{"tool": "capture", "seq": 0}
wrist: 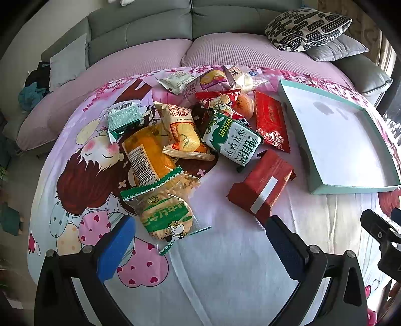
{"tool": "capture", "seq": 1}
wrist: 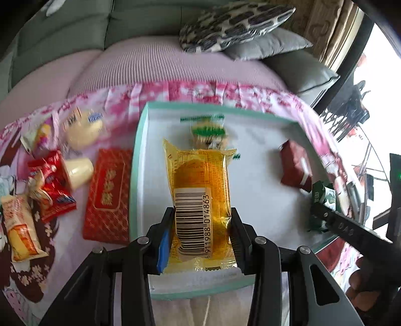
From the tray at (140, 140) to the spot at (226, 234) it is 5.2 in.
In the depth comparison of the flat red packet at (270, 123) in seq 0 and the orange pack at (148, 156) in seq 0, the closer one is the orange pack.
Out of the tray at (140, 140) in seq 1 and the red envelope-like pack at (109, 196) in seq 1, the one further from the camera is the tray.
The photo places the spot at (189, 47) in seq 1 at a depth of 14.0 in.
